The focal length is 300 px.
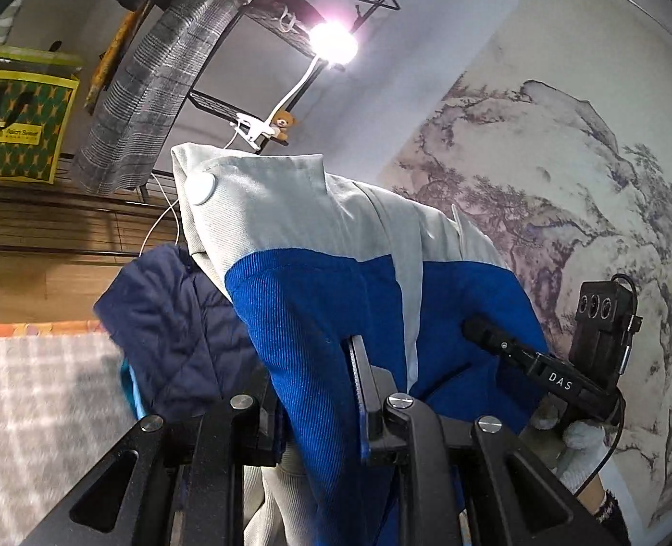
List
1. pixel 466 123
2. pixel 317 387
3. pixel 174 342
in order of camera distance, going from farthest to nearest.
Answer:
pixel 466 123, pixel 174 342, pixel 317 387

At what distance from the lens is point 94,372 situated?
0.265 meters

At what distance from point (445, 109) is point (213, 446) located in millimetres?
1226

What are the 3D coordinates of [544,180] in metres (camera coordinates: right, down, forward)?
(0.711, -0.310, 0.790)

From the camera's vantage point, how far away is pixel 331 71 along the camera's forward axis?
1260 millimetres

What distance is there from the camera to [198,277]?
0.318m

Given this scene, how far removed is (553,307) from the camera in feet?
2.562

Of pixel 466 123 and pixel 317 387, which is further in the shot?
pixel 466 123

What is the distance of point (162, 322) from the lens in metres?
0.244

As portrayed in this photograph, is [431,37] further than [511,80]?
Yes

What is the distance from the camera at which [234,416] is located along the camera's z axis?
0.074 meters

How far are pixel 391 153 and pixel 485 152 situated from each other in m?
0.385

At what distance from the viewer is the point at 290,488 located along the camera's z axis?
0.092 m

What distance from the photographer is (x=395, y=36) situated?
1097mm

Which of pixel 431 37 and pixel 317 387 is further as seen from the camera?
pixel 431 37

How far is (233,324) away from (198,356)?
0.222 ft

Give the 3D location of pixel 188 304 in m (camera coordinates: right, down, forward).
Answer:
(-0.154, 0.032, 0.281)

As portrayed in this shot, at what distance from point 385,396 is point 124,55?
75.4cm

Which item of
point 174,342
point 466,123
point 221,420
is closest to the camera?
point 221,420

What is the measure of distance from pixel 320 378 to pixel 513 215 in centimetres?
99.7

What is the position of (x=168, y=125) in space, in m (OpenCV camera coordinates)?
(-0.409, -0.365, 0.581)

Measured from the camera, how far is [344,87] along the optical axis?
1258mm

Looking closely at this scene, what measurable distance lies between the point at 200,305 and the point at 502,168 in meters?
1.007
